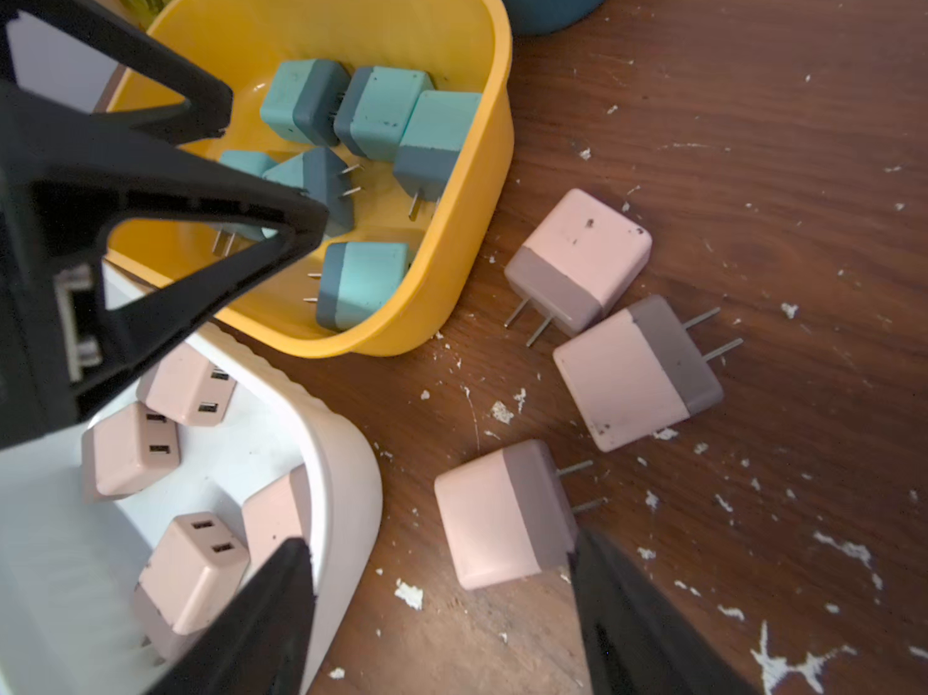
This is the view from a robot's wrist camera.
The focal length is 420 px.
### Move the end effector until it points at the yellow bin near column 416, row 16 — how far in each direction, sideways and vertical?
8 millimeters to the left and 120 millimeters up, roughly.

### From the camera, how far is the white tray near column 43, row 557?
It's 233 millimeters away.

### Please say if the white tray is on the left or right of the tool.
Left!

### Give me the range from the camera to the yellow bin.
I'd say 203 millimeters.

